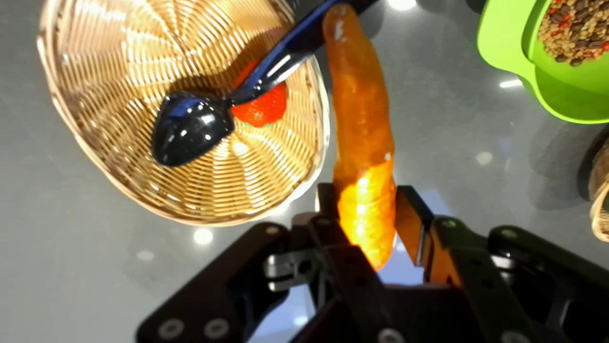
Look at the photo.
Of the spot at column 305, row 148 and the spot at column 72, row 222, the spot at column 72, row 222 is lower.
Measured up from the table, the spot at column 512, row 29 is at 85 mm.
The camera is 342 mm above the table.
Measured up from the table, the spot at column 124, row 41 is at 92 mm.
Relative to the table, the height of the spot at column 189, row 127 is 109 mm.
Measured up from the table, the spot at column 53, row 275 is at 0 mm.
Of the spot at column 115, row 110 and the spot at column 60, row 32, the spot at column 60, row 32 is higher.
